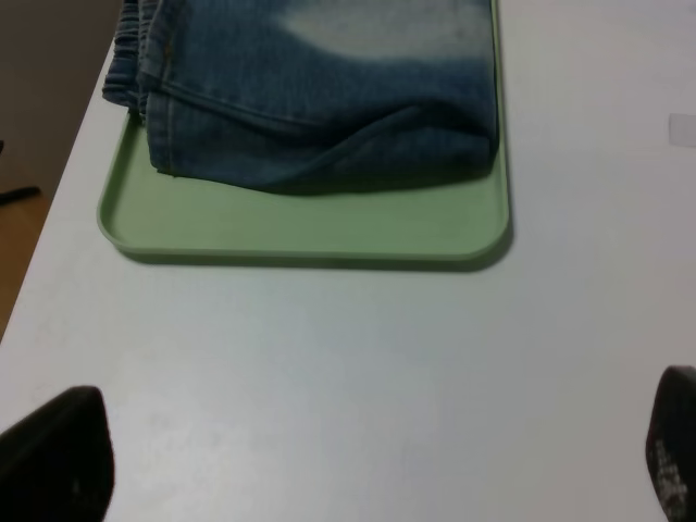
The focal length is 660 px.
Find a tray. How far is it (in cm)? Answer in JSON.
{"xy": [306, 233], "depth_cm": 40.0}
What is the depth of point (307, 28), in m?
0.44
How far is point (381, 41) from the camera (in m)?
0.43
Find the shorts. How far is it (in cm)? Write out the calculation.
Pixel: (327, 98)
Edge pixels: (103, 96), (494, 96)
Size in the image = 494 - 103 = 391 px
Actual size ~ 25.3 cm
Distance from the camera = focal length * actual size / size in the image = 660 * 25.3 / 391 = 42.7 cm
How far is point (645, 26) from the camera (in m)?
0.48
